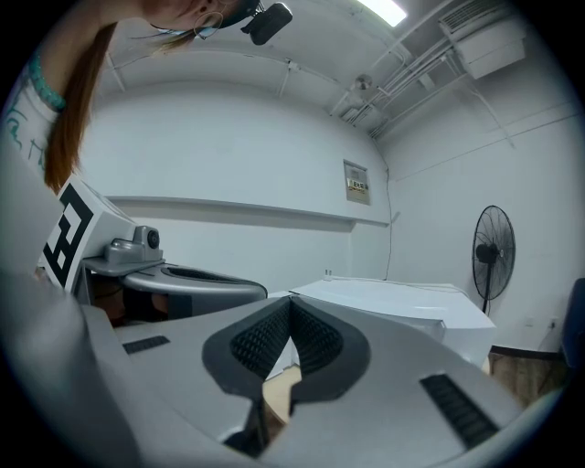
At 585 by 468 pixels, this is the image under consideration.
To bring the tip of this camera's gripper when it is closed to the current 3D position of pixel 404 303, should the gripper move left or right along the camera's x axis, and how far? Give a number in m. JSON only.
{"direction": "right", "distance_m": 0.247}

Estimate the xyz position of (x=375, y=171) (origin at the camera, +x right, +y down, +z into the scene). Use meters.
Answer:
(1.203, -0.860, 1.761)

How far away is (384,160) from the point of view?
1848 mm

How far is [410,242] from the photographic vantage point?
1.44 metres

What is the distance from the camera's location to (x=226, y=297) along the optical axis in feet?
0.27

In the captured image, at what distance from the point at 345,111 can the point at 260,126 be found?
4.405ft

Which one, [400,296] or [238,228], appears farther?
[238,228]

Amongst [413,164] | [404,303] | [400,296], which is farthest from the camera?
[413,164]

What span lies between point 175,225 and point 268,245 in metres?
0.87

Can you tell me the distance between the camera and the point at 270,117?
4.124 feet

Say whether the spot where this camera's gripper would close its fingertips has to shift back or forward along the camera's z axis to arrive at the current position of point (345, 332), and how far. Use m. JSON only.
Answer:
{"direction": "back", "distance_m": 0.043}

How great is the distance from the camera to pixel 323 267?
1452 millimetres

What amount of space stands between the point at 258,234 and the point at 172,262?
82.5cm

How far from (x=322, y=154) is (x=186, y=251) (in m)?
1.70

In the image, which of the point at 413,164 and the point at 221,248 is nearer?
the point at 221,248

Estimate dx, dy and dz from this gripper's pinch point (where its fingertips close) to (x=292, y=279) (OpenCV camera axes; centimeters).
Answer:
(-0.3, 43.5, 121.4)

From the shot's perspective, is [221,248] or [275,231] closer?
[221,248]

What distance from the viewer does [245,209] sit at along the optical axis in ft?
4.06

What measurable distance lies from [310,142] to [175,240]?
66.41 inches

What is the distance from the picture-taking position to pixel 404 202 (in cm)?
156.0

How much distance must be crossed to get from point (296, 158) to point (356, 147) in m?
1.05

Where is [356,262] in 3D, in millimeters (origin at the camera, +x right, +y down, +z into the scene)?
(751, 386, 1517)

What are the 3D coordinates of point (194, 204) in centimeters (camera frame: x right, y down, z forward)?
(-88.8, -23.1, 107.6)

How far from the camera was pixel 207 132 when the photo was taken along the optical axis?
1.01m

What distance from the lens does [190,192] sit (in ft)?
3.10

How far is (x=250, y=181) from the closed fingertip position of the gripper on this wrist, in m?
1.19

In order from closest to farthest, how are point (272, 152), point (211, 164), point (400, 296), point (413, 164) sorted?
point (400, 296)
point (211, 164)
point (272, 152)
point (413, 164)
